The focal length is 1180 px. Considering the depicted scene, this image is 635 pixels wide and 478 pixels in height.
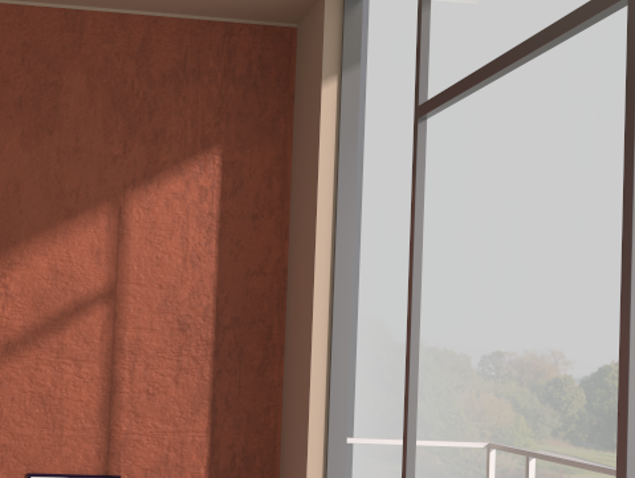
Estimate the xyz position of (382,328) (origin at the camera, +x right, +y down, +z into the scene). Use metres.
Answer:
(1.27, 1.78, 23.54)

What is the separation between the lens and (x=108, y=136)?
19.2 ft

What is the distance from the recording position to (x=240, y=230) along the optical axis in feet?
19.6

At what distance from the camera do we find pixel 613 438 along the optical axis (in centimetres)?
2143

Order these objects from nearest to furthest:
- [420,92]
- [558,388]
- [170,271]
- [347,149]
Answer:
[420,92]
[347,149]
[170,271]
[558,388]

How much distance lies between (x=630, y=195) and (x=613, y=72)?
789 inches

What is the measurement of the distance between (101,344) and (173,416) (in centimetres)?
51

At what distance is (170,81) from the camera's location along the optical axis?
19.6 feet

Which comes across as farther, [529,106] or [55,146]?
[529,106]

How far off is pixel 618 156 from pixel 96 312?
17.5 m

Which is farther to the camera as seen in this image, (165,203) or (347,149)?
(165,203)

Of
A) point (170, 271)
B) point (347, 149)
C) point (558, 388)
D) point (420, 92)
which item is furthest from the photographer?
point (558, 388)

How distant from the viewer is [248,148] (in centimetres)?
603

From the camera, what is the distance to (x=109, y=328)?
578 cm

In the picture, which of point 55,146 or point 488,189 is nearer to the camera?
point 55,146

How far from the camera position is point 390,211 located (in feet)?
77.9

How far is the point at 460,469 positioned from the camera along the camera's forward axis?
22.5 m

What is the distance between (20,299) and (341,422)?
169cm

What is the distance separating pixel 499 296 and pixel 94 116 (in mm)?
17438

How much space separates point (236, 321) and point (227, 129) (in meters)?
0.98

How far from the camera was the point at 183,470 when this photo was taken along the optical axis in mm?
5801

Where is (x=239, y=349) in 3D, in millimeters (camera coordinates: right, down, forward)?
(-396, 560, 5925)

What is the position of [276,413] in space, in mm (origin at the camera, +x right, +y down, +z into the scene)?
(-208, 884, 5943)
